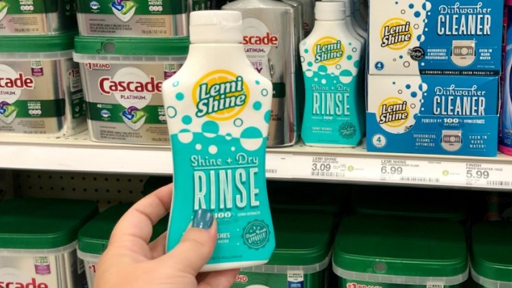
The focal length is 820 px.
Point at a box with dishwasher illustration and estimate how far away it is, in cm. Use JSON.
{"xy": [432, 115], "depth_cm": 95.6}
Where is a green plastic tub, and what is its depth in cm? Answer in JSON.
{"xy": [410, 202], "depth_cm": 117.3}
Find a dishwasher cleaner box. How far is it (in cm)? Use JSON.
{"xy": [436, 33], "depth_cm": 93.5}
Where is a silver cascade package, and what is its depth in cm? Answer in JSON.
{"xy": [272, 50], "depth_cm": 98.5}
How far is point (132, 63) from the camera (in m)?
1.030
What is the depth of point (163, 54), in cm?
101.8
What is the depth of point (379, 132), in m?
0.971
